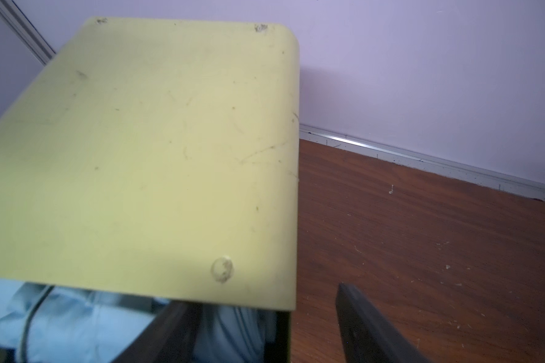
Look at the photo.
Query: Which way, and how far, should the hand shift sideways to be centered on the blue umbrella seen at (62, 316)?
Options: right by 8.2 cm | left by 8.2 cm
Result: left by 8.2 cm
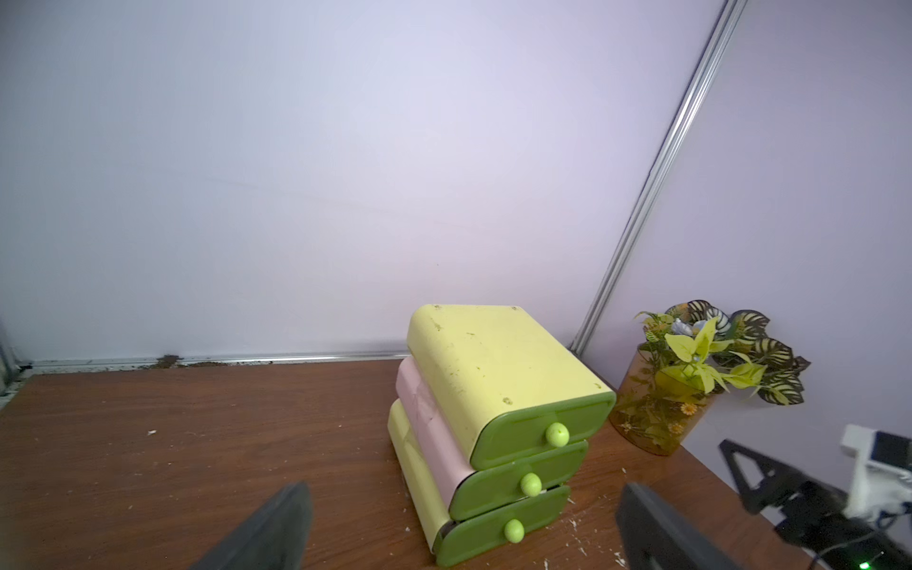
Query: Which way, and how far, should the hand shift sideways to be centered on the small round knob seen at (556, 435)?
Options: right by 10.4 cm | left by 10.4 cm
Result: right by 10.4 cm
